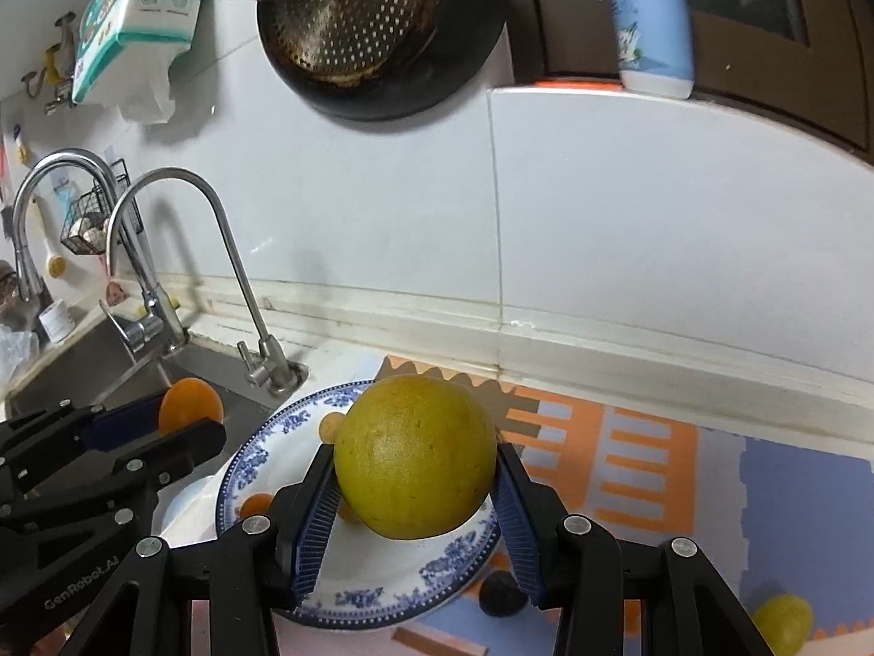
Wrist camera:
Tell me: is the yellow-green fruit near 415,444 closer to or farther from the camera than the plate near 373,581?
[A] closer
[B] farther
A
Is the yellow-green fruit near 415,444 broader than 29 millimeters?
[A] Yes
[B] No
A
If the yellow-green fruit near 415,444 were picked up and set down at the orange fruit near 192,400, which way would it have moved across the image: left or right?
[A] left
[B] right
A
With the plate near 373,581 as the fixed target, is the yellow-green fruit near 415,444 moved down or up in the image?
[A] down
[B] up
A
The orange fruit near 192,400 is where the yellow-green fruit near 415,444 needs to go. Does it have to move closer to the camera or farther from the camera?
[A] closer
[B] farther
B
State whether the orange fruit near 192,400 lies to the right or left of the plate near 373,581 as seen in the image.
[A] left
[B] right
A
